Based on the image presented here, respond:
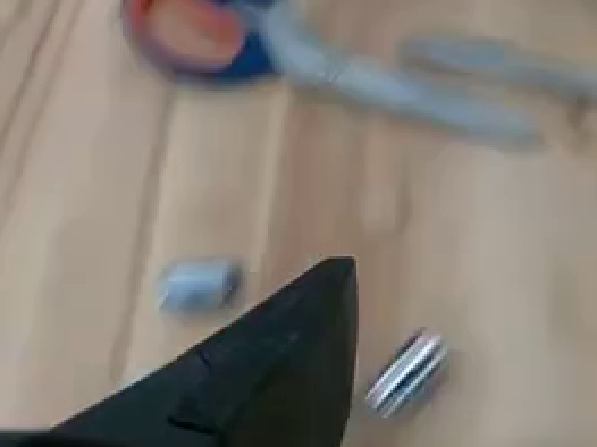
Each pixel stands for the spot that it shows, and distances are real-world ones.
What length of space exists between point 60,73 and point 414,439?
0.759ft

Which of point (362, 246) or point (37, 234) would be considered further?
point (37, 234)

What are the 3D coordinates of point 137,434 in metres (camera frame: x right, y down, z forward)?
(-0.012, 0.016, 0.062)

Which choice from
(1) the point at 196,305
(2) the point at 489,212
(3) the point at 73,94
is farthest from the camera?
(3) the point at 73,94

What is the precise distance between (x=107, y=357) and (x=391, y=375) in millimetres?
111

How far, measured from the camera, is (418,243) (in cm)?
27.3

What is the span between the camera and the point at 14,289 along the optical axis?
0.318m

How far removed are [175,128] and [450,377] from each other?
15.9 centimetres

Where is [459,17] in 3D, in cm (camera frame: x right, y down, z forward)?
(7.0, -8.9, 30.5)

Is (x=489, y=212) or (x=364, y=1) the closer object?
(x=489, y=212)

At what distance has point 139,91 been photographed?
1.116 ft

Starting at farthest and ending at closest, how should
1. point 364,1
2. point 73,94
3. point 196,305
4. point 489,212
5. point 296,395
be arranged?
point 73,94 → point 364,1 → point 196,305 → point 489,212 → point 296,395

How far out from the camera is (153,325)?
29.3cm

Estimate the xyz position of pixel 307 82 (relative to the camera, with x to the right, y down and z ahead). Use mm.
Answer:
(5, -59, 309)

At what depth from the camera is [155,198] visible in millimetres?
315

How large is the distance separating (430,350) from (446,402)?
0.020m

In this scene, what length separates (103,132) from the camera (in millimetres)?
336

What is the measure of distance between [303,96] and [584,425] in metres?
0.171

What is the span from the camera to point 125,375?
0.947 ft

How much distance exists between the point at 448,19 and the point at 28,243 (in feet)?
0.648

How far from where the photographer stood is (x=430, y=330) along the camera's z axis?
259 millimetres

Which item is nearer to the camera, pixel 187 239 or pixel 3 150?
pixel 187 239

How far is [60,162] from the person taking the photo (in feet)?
1.105
